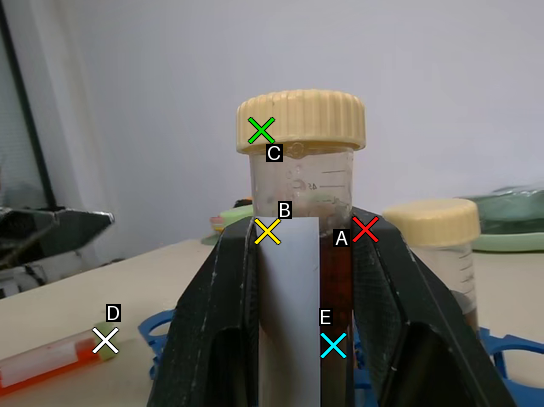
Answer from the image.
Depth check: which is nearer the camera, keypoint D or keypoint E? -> Keypoint E.
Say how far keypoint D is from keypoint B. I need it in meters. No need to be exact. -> About 0.29 m.
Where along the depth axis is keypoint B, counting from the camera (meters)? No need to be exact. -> About 0.08 m.
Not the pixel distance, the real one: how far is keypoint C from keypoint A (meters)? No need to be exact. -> About 0.03 m.
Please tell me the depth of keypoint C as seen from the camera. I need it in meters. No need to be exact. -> About 0.07 m.
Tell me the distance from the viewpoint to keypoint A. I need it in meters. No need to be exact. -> About 0.08 m.
